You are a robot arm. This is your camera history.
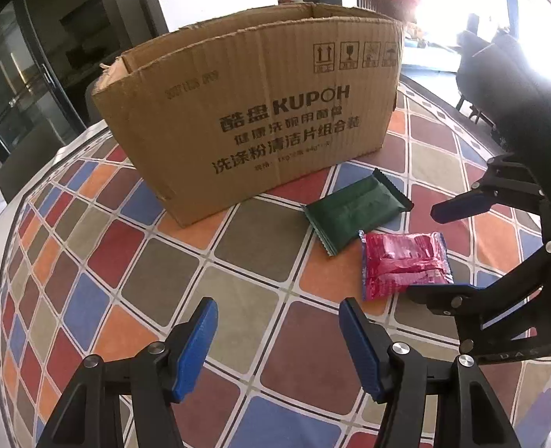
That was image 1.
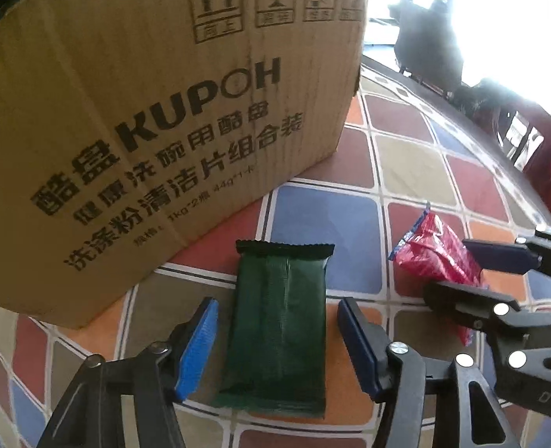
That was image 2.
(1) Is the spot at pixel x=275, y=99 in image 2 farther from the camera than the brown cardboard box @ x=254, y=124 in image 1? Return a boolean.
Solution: false
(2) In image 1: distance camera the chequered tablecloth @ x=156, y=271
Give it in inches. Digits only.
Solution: 7.7
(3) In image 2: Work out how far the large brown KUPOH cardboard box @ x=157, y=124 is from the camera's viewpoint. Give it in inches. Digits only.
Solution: 2.7
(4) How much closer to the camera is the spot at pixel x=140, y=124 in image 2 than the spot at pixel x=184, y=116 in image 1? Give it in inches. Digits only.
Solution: 2.6
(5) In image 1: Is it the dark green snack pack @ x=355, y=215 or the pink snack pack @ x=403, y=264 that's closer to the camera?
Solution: pink snack pack
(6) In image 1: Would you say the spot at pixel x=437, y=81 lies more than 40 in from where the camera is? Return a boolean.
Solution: true
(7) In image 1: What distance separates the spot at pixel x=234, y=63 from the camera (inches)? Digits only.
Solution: 4.6
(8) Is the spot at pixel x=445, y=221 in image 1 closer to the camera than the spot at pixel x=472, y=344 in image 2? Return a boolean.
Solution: false
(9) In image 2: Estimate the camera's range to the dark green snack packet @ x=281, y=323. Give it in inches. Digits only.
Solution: 4.1
